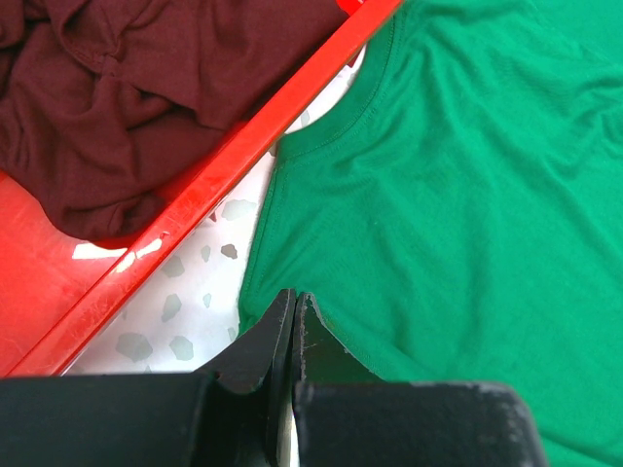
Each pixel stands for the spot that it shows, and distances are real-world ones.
### Compute the norm of the vector from the spot at 6,287 to the spot at 501,133.
13.4 in

### How much is the distance from the spot at 158,25 to the spot at 312,363?
8.8 in

### Ranking the spot at 574,25 and the spot at 377,305 by distance from the camera, which comes out farther?
The spot at 574,25

